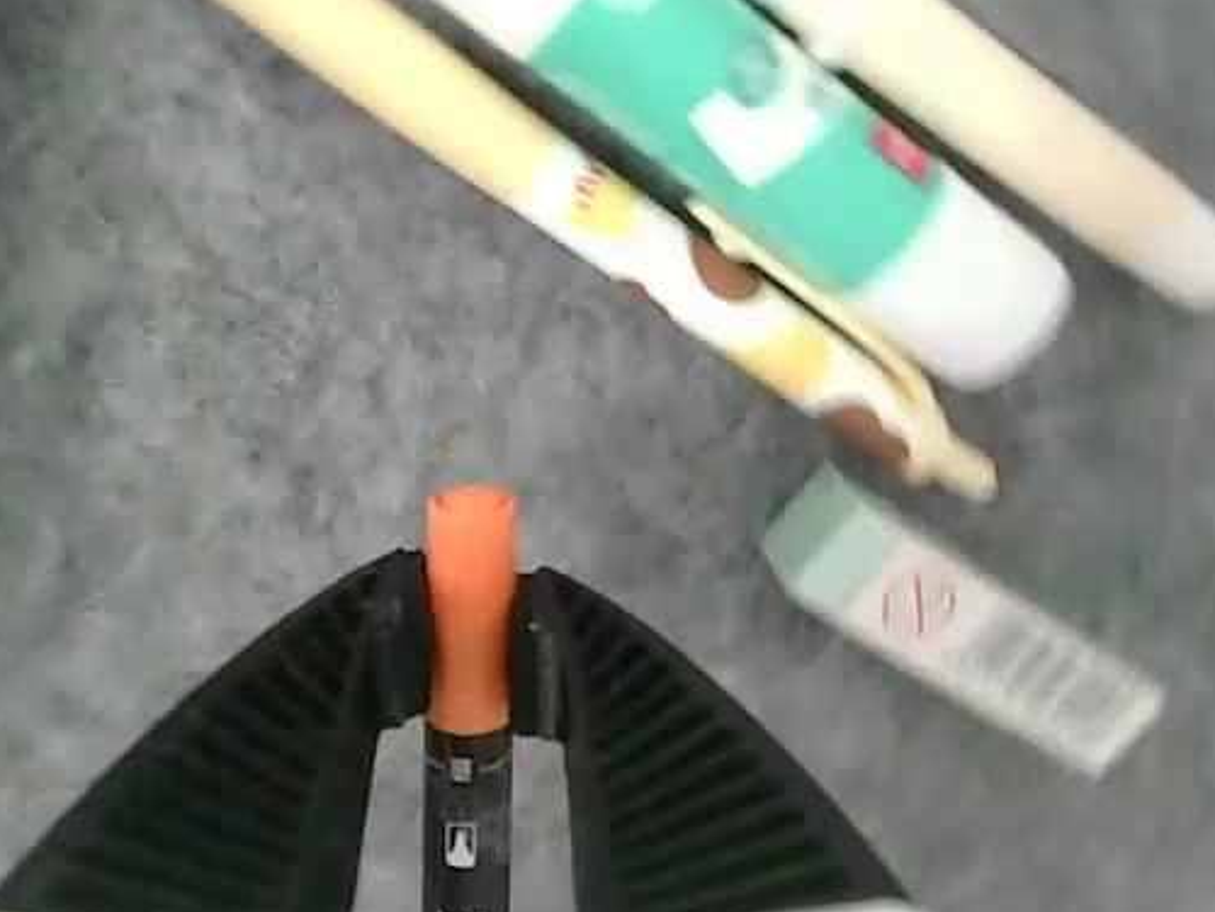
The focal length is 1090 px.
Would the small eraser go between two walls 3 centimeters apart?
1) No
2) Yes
2
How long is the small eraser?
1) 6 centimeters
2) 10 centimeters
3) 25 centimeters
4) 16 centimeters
1
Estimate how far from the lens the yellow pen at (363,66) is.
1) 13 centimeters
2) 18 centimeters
1
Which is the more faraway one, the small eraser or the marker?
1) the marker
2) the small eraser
2
